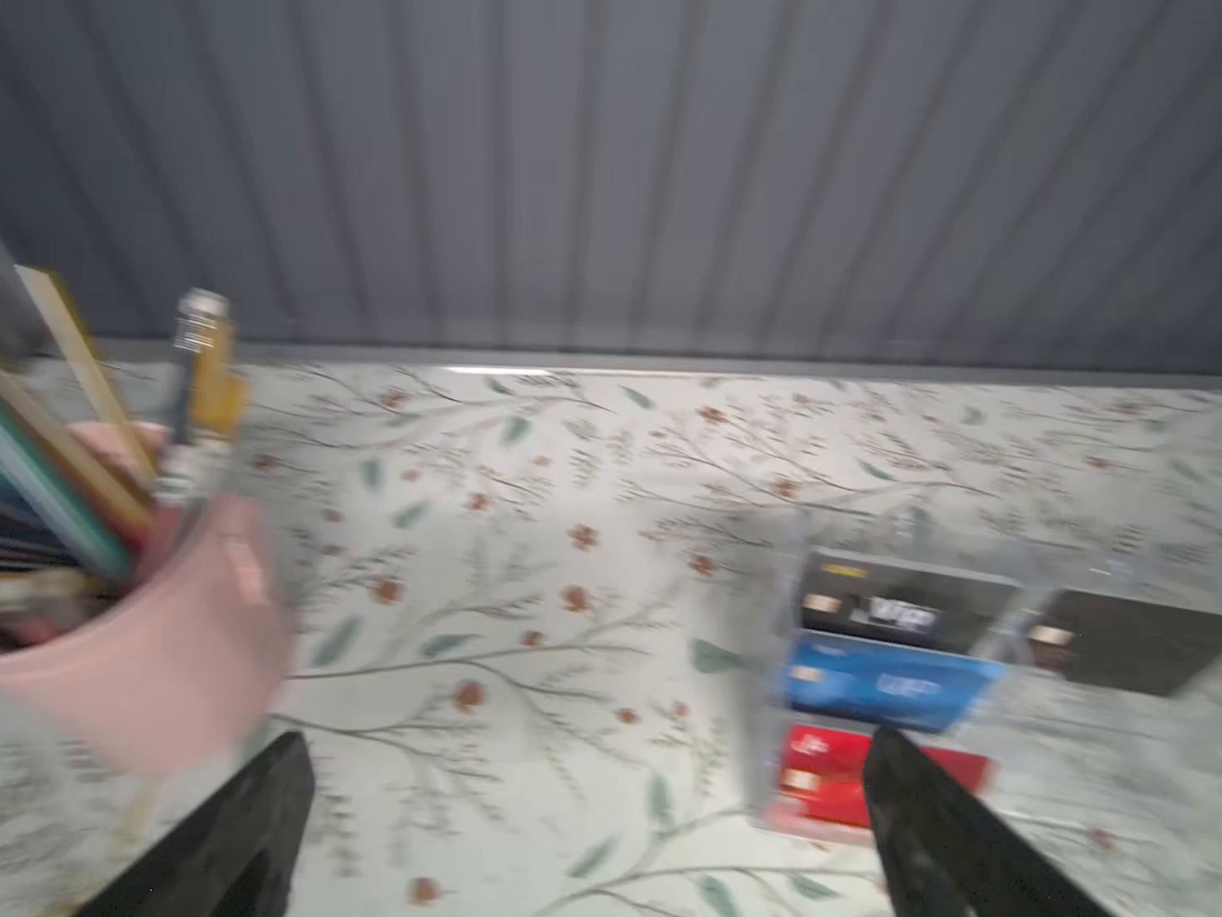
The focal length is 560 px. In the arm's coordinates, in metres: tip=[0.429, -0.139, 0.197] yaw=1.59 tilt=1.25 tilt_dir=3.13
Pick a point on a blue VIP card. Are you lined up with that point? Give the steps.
Blue VIP card: at (850, 678)
Where the gripper would land, going straight down: (544, 915)
Error right in the image ≈ 0.129 m
Error up in the image ≈ 0.072 m
Image right, in the arm's axes = (cos(yaw), sin(yaw)) = (cos(1.59), sin(1.59)) = (-0.019, 1.000)
Image up, in the arm's axes = (-sin(yaw), cos(yaw)) = (-1.000, -0.019)
Move = error right × image right + error up × image up = 0.129 × (-0.019, 1.000) + 0.072 × (-1.000, -0.019) = (-0.074, 0.128) m
Target = tip + move = (0.429, -0.139) + (-0.074, 0.128) = (0.355, -0.011) m
Length of the move = √((-0.074)² + 0.128²) = 0.148 m
Lined up (within 0.02 m)? 0.148 ≥ 0.02, so no
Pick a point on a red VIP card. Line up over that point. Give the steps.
Red VIP card: at (823, 754)
Where the gripper would land, going straight down: (544, 915)
Error right in the image ≈ 0.117 m
Error up in the image ≈ 0.048 m
Image right, in the arm's axes = (cos(yaw), sin(yaw)) = (cos(1.59), sin(1.59)) = (-0.019, 1.000)
Image up, in the arm's axes = (-sin(yaw), cos(yaw)) = (-1.000, -0.019)
Move = error right × image right + error up × image up = 0.117 × (-0.019, 1.000) + 0.048 × (-1.000, -0.019) = (-0.050, 0.116) m
Target = tip + move = (0.429, -0.139) + (-0.050, 0.116) = (0.379, -0.023) m
Length of the move = √((-0.050)² + 0.116²) = 0.126 m
Lined up already (within 0.02 m)? 0.126 ≥ 0.02, so no
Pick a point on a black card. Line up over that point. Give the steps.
Black card: at (1125, 643)
Where the gripper would land, going straight down: (544, 915)
Error right in the image ≈ 0.250 m
Error up in the image ≈ 0.081 m
Image right, in the arm's axes = (cos(yaw), sin(yaw)) = (cos(1.59), sin(1.59)) = (-0.019, 1.000)
Image up, in the arm's axes = (-sin(yaw), cos(yaw)) = (-1.000, -0.019)
Move = error right × image right + error up × image up = 0.250 × (-0.019, 1.000) + 0.081 × (-1.000, -0.019) = (-0.086, 0.248) m
Target = tip + move = (0.429, -0.139) + (-0.086, 0.248) = (0.343, 0.109) m
Length of the move = √((-0.086)² + 0.248²) = 0.262 m
Lined up already (within 0.02 m)? 0.262 ≥ 0.02, so no
